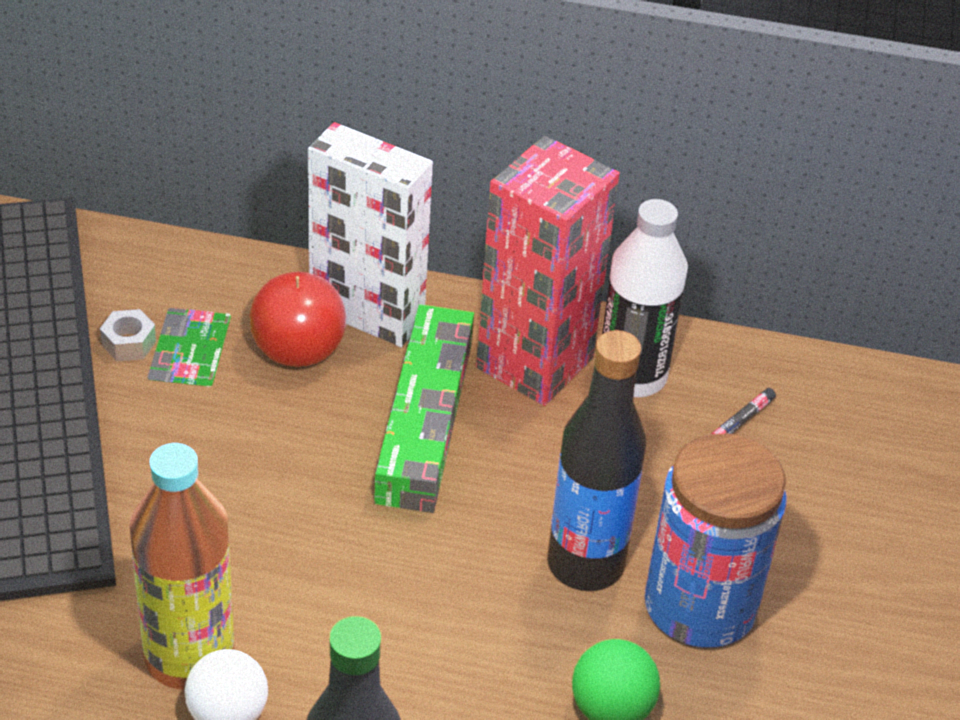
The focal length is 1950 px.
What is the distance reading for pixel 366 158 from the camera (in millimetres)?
1535

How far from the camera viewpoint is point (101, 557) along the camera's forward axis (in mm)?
1446

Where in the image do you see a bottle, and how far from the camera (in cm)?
(180, 568), 128.8 cm

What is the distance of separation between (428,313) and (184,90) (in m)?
0.517

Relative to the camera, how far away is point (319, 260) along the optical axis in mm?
1620

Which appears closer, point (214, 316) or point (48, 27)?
point (214, 316)

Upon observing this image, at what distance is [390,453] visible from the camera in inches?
59.22

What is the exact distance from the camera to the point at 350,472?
5.045 ft

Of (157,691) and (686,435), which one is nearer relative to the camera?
(157,691)

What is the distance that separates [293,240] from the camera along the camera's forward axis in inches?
83.12

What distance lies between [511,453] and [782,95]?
0.511 meters

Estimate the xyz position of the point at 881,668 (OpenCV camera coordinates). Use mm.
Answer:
(295, 227, 1433)

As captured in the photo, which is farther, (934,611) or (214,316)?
(214,316)

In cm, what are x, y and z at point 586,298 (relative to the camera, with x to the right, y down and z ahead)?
(8.5, -4.9, 156.5)

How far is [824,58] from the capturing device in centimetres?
181.7

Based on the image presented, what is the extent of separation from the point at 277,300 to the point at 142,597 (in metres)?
0.328

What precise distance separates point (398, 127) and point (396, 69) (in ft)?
0.236

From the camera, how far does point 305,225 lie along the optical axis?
2093 mm
